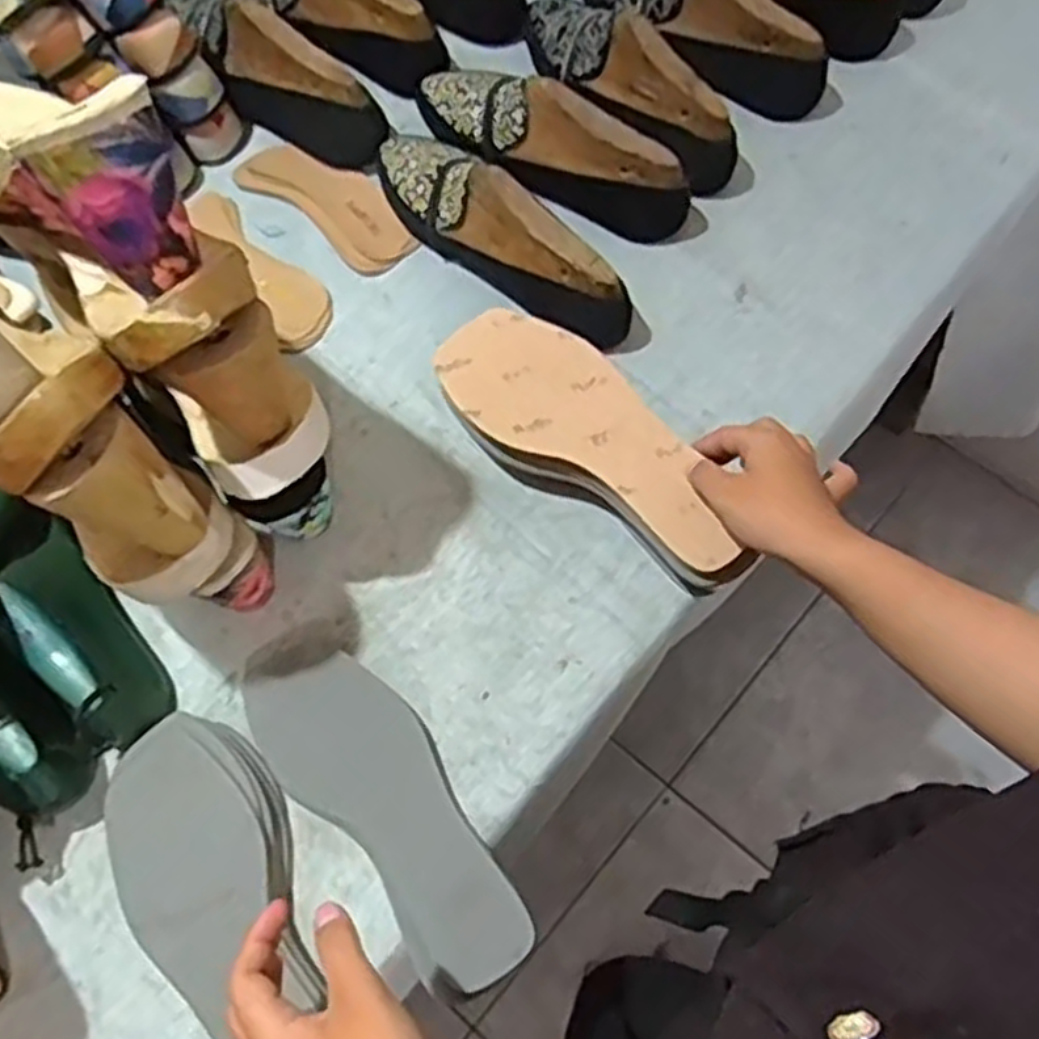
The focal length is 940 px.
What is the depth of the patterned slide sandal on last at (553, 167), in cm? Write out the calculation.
Edges: (431, 75), (687, 219)
Actual size ≈ 23.1 cm
Size in pixels = √((687 - 431)² + (219 - 75)²) = 294 px
Distance from the camera = focal length × actual size / size in pixels = 940 × 23.1 / 294 = 73.9 cm
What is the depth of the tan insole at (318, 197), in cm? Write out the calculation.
Edges: (262, 150), (409, 256)
Actual size ≈ 14.7 cm
Size in pixels = √((409 - 262)² + (256 - 150)²) = 181 px
Distance from the camera = focal length × actual size / size in pixels = 940 × 14.7 / 181 = 76.3 cm
